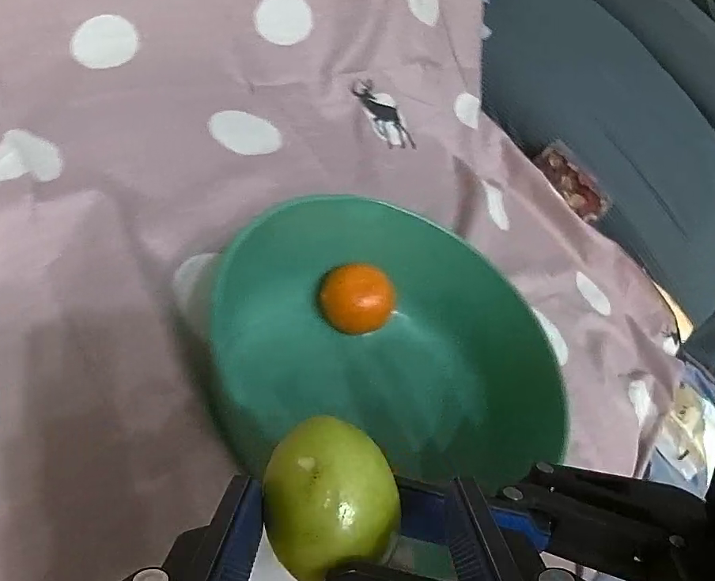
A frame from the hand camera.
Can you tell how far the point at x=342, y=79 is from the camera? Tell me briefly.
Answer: 52.7 cm, roughly.
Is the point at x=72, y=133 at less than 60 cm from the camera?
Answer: Yes.
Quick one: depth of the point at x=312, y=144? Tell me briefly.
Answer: I'd estimate 45.5 cm.
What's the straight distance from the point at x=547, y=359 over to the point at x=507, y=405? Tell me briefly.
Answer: It's about 4.2 cm.
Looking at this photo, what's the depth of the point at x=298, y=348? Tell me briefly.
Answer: Close to 29.3 cm.
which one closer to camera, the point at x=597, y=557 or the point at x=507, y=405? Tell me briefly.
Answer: The point at x=597, y=557 sits closer.
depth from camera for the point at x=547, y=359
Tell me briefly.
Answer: Its depth is about 28.3 cm.
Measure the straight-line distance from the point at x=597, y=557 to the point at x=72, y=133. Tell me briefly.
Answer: 41.8 cm
